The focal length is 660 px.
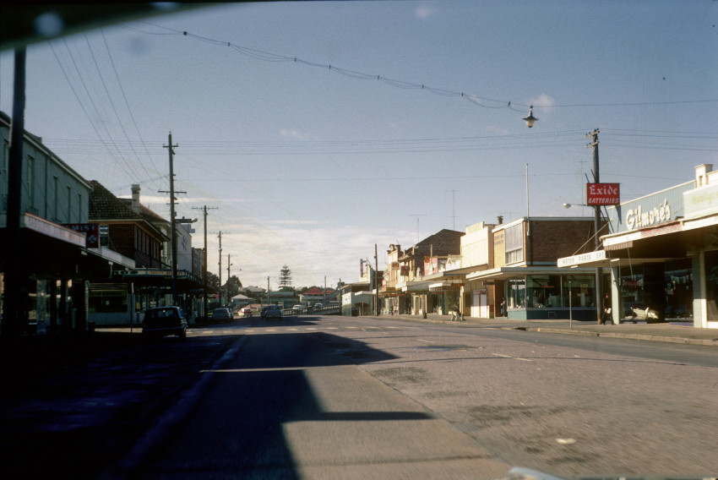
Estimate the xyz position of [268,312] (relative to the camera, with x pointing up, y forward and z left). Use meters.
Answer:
(-7.15, 65.12, 8.99)

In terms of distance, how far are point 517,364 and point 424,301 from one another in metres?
63.2

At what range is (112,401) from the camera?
31.5 feet

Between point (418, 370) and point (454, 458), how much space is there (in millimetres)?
6985

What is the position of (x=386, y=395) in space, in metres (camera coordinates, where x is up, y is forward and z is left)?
(-2.22, 9.42, -0.39)

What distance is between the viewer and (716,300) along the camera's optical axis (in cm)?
2636

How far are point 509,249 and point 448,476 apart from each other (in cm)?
4738

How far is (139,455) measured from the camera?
6.01 metres

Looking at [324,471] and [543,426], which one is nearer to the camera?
[324,471]

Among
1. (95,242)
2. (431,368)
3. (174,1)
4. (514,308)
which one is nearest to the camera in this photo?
(174,1)

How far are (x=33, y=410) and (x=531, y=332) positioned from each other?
24605 millimetres

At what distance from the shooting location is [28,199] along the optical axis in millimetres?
26031

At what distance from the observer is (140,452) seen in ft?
20.1

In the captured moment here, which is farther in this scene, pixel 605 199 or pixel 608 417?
pixel 605 199

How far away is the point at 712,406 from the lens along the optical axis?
310 inches

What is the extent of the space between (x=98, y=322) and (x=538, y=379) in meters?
44.0

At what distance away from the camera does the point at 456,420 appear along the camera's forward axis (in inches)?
288

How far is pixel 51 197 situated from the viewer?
2939cm

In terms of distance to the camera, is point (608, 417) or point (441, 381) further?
point (441, 381)

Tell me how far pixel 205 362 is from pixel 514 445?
36.8 feet

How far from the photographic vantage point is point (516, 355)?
1529cm

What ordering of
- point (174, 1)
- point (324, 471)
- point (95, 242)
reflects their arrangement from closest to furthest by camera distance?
point (174, 1) → point (324, 471) → point (95, 242)

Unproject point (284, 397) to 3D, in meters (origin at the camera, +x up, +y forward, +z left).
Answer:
(-2.26, 9.45, 1.07)
